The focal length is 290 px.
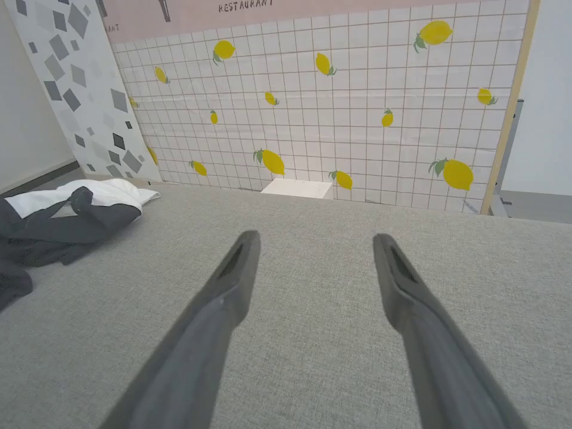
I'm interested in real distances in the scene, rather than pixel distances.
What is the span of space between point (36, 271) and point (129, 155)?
108.5cm

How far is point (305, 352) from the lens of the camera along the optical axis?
0.724 feet

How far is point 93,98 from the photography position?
4.023 feet

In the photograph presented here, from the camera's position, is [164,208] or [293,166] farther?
[293,166]

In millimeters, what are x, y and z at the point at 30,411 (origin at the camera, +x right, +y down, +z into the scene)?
(-190, 146, 218)

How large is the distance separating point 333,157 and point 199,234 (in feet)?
2.08

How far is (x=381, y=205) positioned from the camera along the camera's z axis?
1.315ft

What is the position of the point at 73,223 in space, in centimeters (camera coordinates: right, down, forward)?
(-27.3, 1.1, 38.9)

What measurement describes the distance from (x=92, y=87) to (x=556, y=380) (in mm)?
1519

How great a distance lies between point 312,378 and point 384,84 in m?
0.75

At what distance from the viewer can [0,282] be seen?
12.64 inches

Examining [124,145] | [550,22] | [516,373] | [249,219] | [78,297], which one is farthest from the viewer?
[124,145]

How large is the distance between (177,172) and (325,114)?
70.9 centimetres

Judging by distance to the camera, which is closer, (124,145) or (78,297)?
(78,297)

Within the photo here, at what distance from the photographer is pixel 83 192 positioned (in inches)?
15.67

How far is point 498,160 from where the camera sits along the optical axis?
0.72m

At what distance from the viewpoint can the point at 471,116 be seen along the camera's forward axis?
0.70 metres

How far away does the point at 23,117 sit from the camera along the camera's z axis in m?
1.60

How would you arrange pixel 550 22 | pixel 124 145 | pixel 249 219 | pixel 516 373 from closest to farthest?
pixel 516 373, pixel 249 219, pixel 550 22, pixel 124 145

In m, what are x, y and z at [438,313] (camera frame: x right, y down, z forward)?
(0.038, 0.025, 0.071)

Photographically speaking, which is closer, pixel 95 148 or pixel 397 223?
pixel 397 223

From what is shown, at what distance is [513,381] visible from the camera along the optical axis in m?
0.18

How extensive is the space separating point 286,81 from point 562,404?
88.1cm
